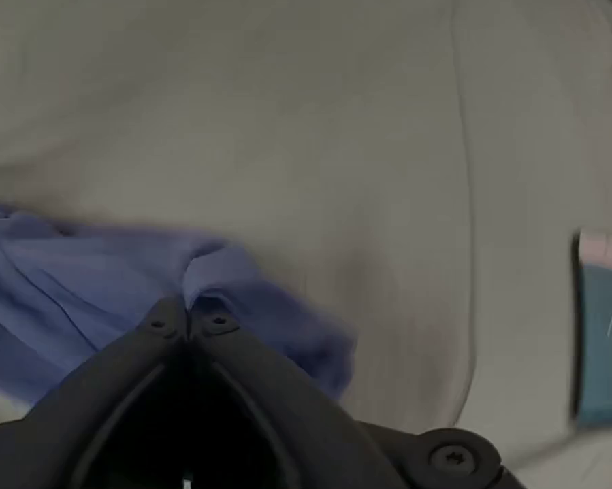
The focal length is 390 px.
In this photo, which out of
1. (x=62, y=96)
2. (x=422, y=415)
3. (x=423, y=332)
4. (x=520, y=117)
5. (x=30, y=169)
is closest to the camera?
(x=422, y=415)

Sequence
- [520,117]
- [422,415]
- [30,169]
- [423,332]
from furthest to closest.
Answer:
[520,117] → [30,169] → [423,332] → [422,415]

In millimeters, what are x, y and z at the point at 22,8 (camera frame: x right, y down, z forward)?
(-510, -422, 476)

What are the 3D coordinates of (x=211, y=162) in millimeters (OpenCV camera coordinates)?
(-82, -71, 324)

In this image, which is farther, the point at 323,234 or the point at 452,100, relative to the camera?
the point at 452,100

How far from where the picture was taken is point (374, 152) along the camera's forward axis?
1.135ft

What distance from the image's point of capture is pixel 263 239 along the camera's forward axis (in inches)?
11.54

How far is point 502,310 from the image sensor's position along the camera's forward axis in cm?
28.1

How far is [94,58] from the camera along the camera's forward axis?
0.39 meters

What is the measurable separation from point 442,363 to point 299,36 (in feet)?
1.29

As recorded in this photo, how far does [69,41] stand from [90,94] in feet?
0.52

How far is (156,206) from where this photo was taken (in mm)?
296

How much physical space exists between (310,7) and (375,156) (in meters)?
0.29

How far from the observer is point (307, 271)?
0.28m

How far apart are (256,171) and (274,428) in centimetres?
27.6

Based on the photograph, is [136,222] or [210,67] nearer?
[136,222]

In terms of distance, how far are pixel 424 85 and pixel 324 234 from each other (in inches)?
8.93

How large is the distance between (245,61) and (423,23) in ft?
0.89

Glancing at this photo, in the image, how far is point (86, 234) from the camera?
0.27 meters

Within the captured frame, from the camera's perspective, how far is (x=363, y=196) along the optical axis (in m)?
0.32

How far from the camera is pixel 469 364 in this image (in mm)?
260

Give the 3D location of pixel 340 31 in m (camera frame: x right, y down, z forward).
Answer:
(0.056, -0.265, 0.448)

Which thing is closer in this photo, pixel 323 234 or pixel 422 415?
pixel 422 415
